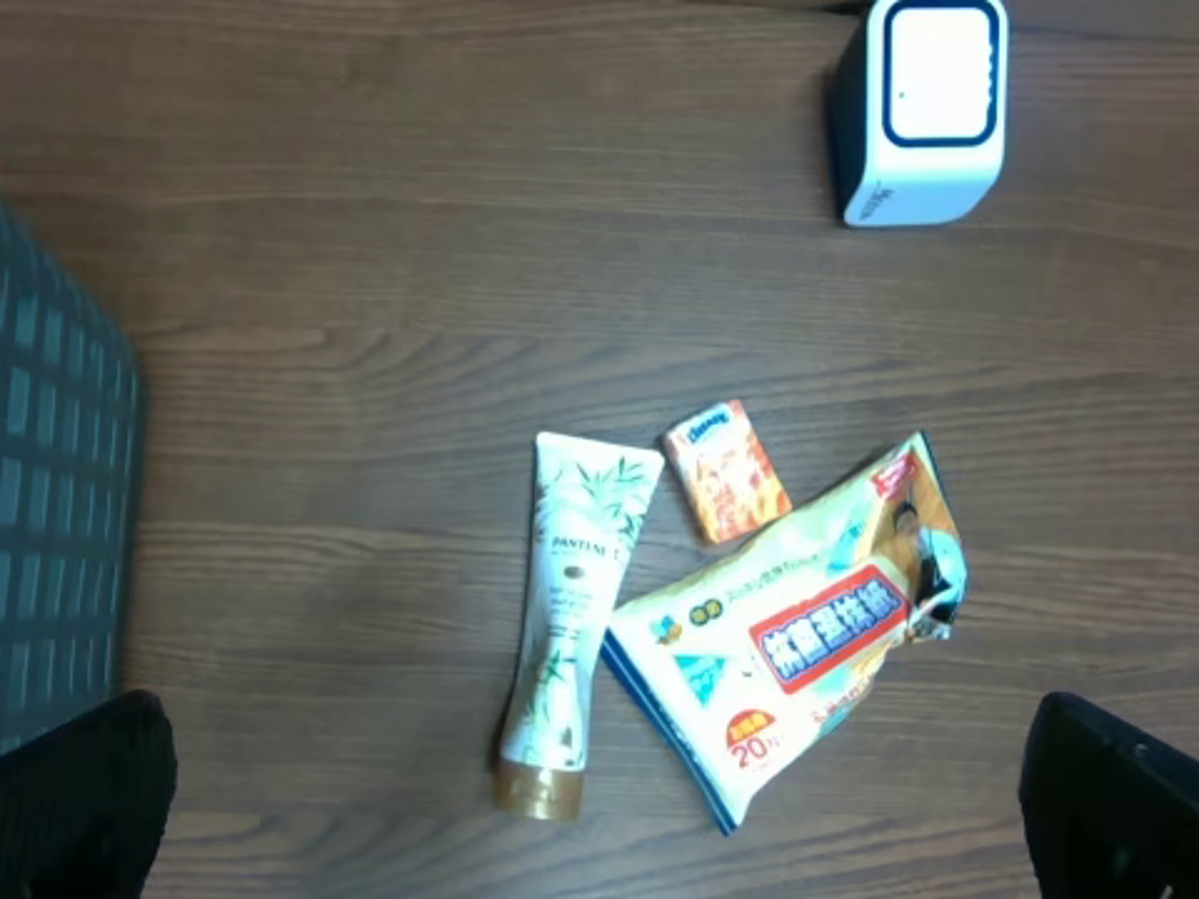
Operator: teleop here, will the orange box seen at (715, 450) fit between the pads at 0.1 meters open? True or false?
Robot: true
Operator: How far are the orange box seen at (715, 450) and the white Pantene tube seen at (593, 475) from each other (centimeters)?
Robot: Around 7.4 centimeters.
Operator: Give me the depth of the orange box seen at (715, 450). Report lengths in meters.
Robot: Around 0.483 meters.
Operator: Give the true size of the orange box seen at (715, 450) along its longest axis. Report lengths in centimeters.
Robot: Maybe 7.7 centimeters.
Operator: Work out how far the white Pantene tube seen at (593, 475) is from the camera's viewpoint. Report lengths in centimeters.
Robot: It's roughly 48.1 centimeters from the lens.
